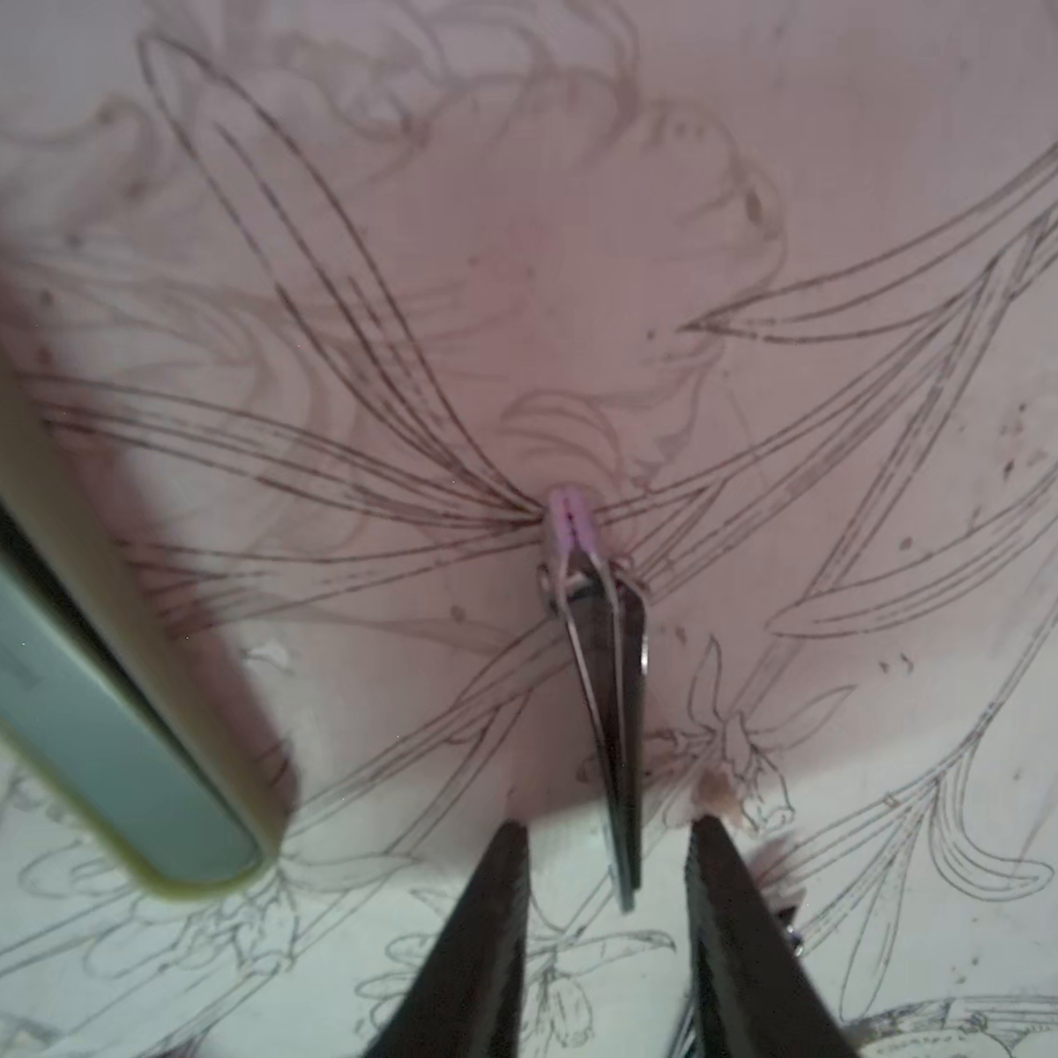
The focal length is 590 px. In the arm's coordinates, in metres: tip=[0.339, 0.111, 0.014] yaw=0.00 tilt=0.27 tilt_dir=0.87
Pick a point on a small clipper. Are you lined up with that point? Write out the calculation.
Small clipper: pixel (595, 600)
Spot straight below the gripper: (612, 854)
Offset right in the image ≈ -0.003 m
Offset up in the image ≈ 0.042 m
Image right, in the arm's axes = (cos(yaw), sin(yaw)) = (cos(0.00), sin(0.00)) = (1.000, 0.000)
Image up, in the arm's axes = (-sin(yaw), cos(yaw)) = (0.000, 1.000)
Move = offset right × image right + offset up × image up = -0.003 × (1.000, 0.000) + 0.042 × (0.000, 1.000) = (-0.003, 0.042) m
Target = tip + move = (0.339, 0.111) + (-0.003, 0.042) = (0.336, 0.153) m
Length of the move = √((-0.003)² + 0.042²) = 0.042 m
Lined up (within 0.02 m)? 0.042 ≥ 0.02, so no
